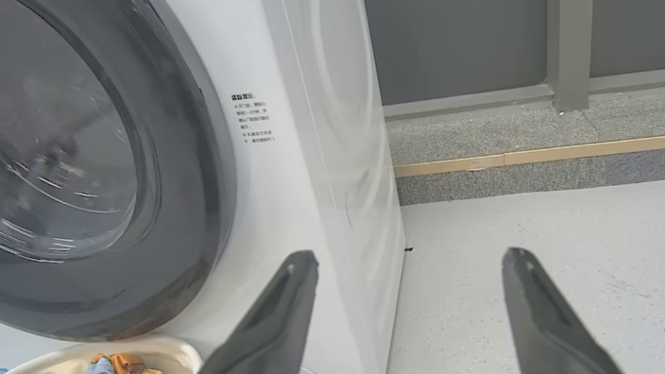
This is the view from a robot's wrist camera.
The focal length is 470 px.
Prompt: Need depth of point <587, 221> from the camera. Roughly is fine. Spell it out.
Response: Ninety-three centimetres.

Prompt: i need the depth for point <75, 313>
Roughly is fine. Spell it out.
Response: Fifty-eight centimetres.

Prompt: What's the z-distance of point <310, 171> from the camera? Roughly is fine. Spell it out.
Response: Forty-eight centimetres.

Prompt: Camera-to-point <346, 97> range? Roughly is fine. Spell it out.
Response: Sixty-one centimetres.

Prompt: What's the distance from my viewpoint to point <196, 235>? Roughly is fine. Spell it out.
Response: Forty-nine centimetres.

